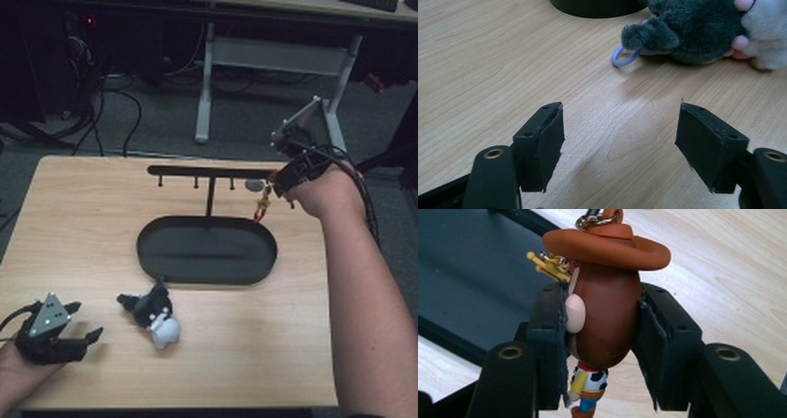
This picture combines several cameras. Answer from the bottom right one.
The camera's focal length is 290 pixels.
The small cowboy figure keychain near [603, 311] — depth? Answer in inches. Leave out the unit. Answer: 4
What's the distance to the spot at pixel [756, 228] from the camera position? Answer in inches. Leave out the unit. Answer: 14
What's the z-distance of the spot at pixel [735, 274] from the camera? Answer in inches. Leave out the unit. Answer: 14
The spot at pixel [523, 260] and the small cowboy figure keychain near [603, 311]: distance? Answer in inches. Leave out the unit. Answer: 9
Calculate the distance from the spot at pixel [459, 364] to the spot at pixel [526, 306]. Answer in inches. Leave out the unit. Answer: 4
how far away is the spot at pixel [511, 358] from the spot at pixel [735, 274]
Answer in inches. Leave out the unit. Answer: 13
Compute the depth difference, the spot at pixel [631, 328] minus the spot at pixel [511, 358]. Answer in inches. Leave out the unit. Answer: 1
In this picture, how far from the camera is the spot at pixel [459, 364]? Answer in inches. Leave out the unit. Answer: 11
